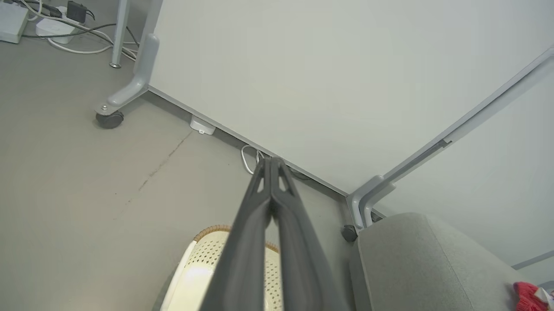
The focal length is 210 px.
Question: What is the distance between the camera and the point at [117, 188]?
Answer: 0.508 metres

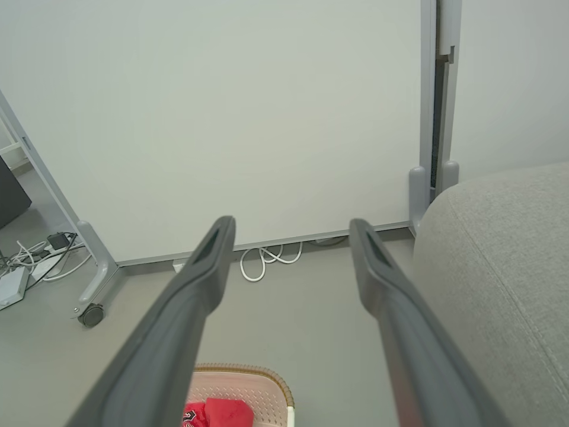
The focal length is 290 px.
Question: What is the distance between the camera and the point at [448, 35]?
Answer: 0.552 metres

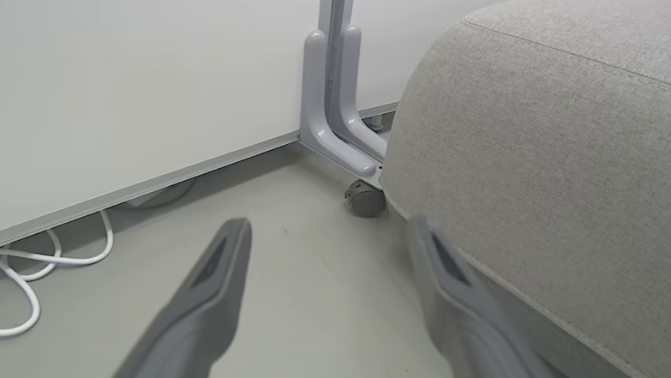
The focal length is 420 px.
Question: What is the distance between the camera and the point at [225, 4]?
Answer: 0.515 metres

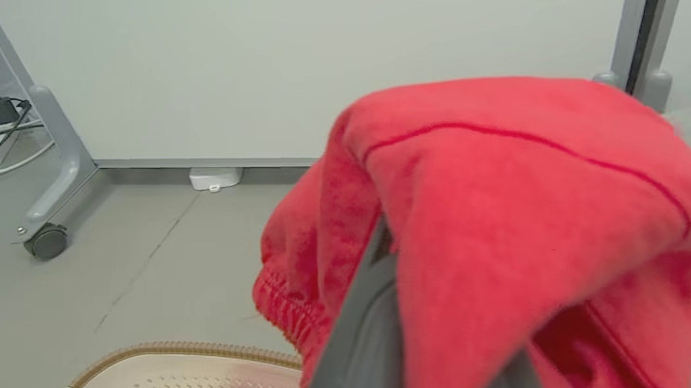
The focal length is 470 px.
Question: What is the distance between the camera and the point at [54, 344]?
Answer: 0.753 metres

